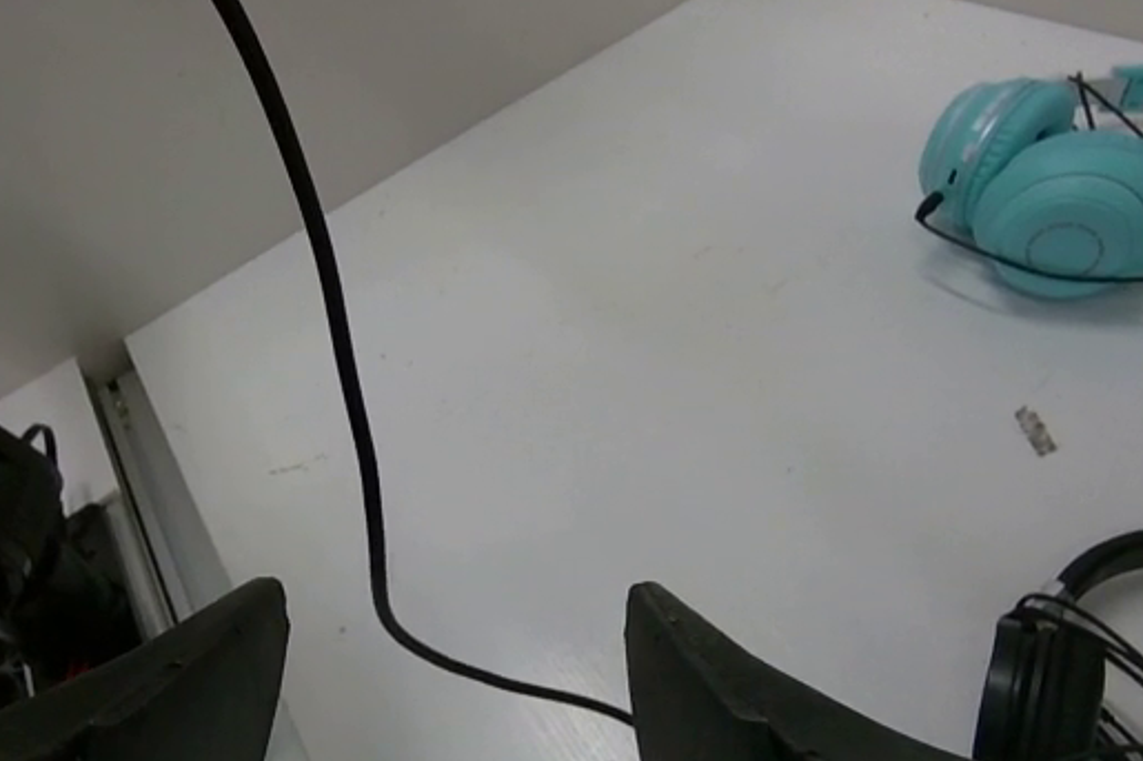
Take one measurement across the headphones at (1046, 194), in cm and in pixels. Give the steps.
Real span ≈ 11.9 cm
Edge pixels: (1046, 80), (1046, 296)
Span in pixels = 296 − 80 = 216 px
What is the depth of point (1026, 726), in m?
0.285
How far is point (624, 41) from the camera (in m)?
0.796
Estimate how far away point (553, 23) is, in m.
0.755
